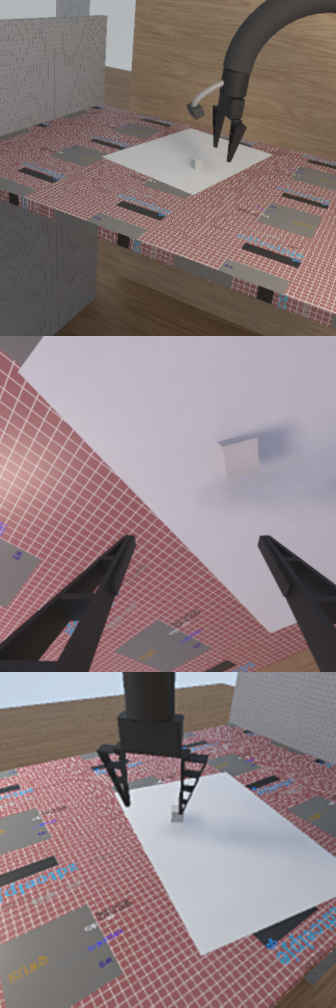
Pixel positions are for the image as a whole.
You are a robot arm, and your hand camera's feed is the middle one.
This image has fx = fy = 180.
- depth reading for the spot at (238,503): 15.8 cm
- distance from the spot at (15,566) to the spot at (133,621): 15.6 cm
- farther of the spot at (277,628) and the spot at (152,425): the spot at (277,628)
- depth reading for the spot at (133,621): 25.0 cm
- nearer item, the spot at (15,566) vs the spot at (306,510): the spot at (306,510)
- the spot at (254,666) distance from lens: 28.9 cm
